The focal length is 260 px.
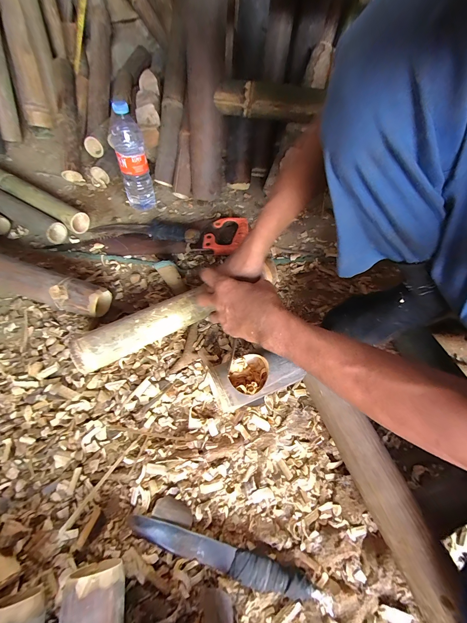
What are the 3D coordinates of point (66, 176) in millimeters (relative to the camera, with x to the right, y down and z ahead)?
(-472, -381, 743)

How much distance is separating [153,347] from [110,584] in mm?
323

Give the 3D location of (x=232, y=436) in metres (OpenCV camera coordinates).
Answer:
(-0.002, 0.212, 0.444)

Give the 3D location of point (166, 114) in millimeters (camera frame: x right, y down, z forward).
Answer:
(-178, -521, 696)

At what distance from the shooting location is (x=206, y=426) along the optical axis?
17.64 inches

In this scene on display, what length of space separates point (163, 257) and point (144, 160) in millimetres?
230

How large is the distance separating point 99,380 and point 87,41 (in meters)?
1.13

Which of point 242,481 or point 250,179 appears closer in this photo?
point 242,481

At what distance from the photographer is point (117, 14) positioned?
0.98 meters

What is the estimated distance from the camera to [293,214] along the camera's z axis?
0.40m

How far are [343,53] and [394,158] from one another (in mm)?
80

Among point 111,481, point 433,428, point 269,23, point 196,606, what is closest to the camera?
point 433,428

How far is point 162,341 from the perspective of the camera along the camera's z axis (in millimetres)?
527

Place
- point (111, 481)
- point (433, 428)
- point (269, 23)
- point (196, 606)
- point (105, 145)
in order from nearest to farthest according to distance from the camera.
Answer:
point (433, 428), point (196, 606), point (111, 481), point (269, 23), point (105, 145)

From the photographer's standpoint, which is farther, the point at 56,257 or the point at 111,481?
the point at 56,257

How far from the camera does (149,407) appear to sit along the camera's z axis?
46.1 centimetres

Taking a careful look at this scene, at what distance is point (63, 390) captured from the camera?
0.47 meters

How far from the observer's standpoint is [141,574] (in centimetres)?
35.1

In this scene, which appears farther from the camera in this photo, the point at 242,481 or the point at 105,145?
the point at 105,145

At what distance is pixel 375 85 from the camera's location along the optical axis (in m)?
0.17

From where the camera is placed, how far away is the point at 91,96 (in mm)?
793

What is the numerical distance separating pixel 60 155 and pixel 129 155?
0.46 metres

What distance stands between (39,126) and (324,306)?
3.613ft
